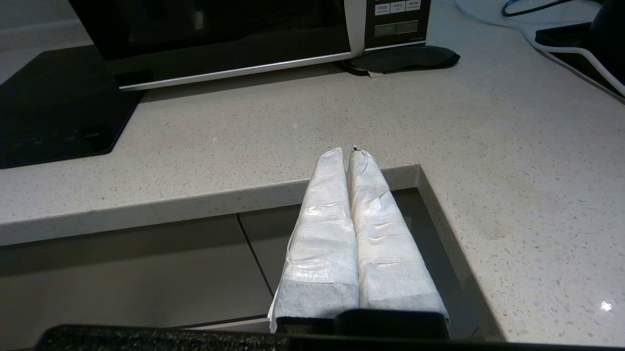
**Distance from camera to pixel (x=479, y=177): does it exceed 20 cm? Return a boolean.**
true

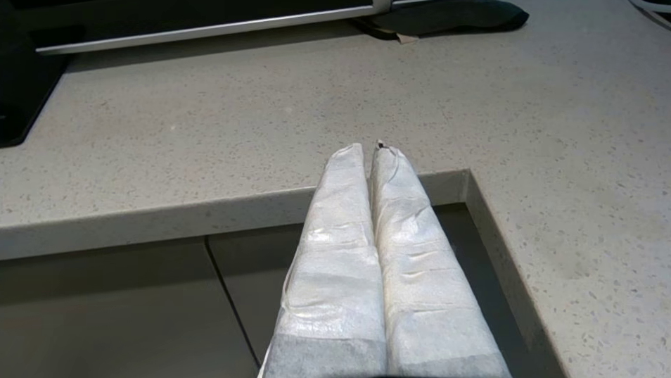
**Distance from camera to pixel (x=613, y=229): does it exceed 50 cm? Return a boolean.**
false

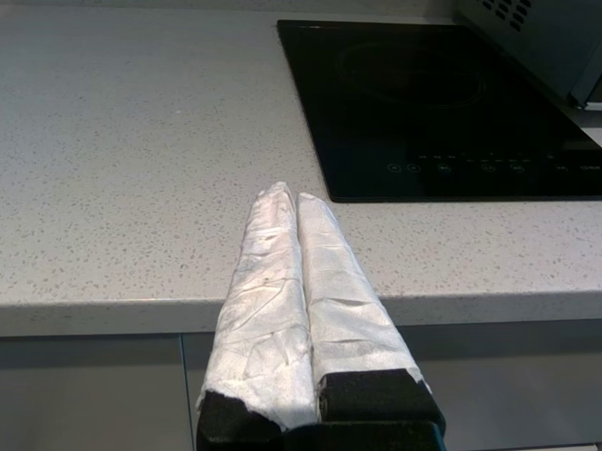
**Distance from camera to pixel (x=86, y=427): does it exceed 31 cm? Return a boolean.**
true

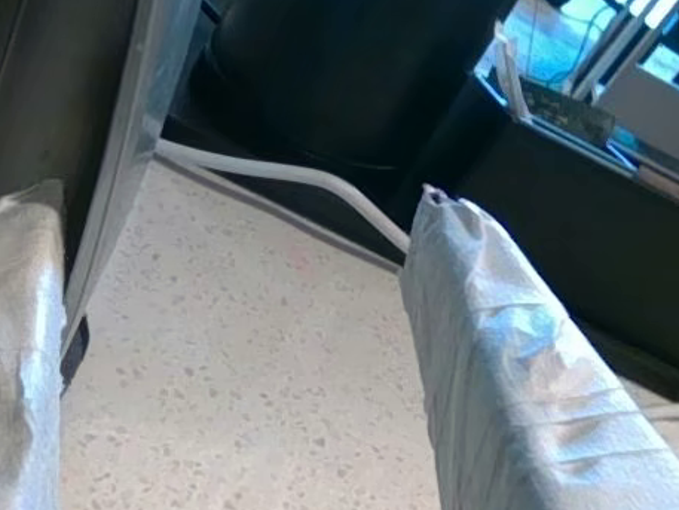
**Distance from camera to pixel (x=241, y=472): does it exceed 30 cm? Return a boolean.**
true

